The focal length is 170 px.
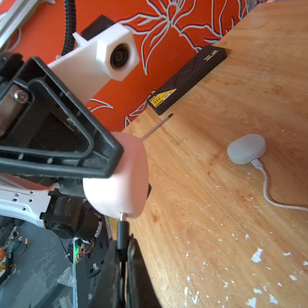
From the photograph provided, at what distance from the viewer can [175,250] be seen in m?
0.329

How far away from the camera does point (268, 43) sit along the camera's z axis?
1.621ft

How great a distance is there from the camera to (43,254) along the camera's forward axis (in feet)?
1.612

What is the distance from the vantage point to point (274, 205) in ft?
0.959

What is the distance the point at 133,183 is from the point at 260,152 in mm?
307

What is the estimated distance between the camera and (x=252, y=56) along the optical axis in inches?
19.65

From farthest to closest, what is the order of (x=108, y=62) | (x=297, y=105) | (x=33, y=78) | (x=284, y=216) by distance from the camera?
(x=297, y=105) → (x=284, y=216) → (x=108, y=62) → (x=33, y=78)

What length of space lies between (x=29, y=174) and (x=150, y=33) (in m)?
0.599

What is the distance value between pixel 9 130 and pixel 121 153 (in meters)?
0.068

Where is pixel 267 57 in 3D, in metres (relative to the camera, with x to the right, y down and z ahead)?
(0.267, -0.217, 0.469)

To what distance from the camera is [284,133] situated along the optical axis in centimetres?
35.2

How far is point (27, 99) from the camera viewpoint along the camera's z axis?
0.091 meters

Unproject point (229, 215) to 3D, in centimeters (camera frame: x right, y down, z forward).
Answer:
(12.2, 9.5, 32.0)

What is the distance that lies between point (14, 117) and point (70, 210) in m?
0.298

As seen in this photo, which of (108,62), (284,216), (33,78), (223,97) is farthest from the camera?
(223,97)

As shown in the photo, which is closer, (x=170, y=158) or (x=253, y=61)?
(x=170, y=158)

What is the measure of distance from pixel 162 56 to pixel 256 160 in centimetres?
44.9

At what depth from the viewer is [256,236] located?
29.0cm

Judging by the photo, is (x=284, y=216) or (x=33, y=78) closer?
(x=33, y=78)

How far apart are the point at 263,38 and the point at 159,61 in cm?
28.9

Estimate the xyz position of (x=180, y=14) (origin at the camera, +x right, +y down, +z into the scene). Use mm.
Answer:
(81, -415, 569)

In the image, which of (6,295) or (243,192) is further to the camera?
(6,295)

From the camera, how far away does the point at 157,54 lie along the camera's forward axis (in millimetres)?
598
